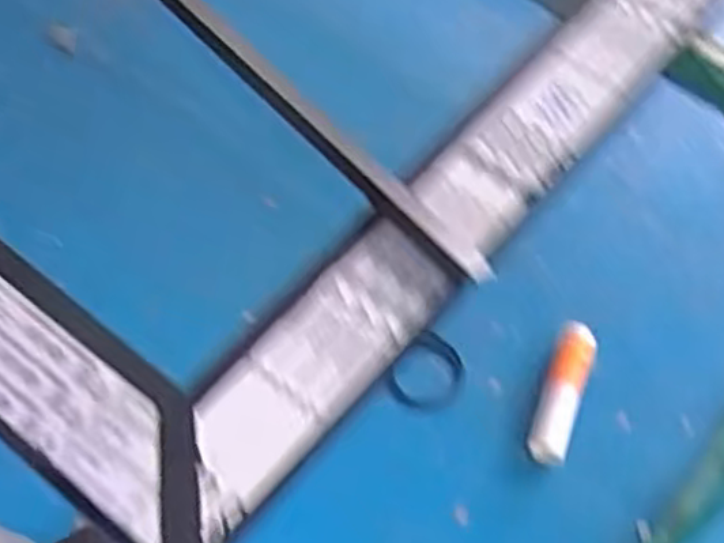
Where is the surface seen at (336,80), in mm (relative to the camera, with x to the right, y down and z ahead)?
(-30, -230, 1201)

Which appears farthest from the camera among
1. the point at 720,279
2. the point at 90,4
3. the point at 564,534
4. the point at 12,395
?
the point at 90,4

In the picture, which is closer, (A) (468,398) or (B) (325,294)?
(B) (325,294)

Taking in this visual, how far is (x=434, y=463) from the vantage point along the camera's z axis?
1512mm

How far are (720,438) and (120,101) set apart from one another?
1269mm

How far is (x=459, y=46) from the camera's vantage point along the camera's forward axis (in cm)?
103.0

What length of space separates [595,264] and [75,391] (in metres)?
1.268

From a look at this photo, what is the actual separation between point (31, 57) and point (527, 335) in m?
1.148

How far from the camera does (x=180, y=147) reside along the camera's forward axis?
1.941 m

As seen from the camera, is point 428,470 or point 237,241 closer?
point 428,470

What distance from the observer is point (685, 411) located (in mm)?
1548

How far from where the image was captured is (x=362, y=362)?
0.632 metres

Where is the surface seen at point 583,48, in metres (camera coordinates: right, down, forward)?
(0.171, -0.173, 0.762)

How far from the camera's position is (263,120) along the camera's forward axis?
73.06 inches

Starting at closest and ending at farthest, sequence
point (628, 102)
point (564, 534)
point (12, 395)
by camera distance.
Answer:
point (12, 395), point (628, 102), point (564, 534)

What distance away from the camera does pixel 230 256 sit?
76.79 inches

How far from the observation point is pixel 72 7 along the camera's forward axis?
194.7 cm

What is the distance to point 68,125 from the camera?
2012mm

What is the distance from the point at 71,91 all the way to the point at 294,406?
1.549 m

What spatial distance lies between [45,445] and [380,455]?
3.107 ft

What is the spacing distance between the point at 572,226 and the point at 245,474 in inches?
51.86

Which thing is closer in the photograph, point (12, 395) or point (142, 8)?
point (12, 395)

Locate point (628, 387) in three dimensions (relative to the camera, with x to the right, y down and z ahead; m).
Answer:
(0.431, 0.187, 1.585)
